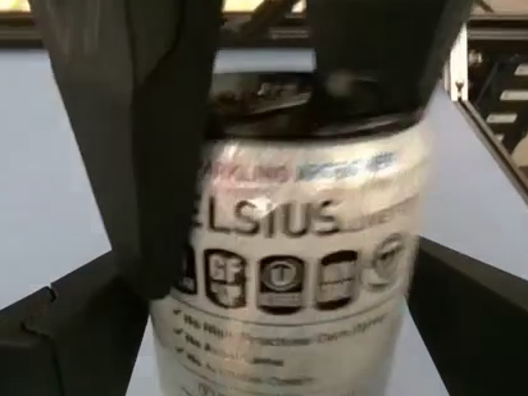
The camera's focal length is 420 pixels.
Measure the gap from the fingertips to the white canned beverage near (276, 319). roughly 1.5 inches
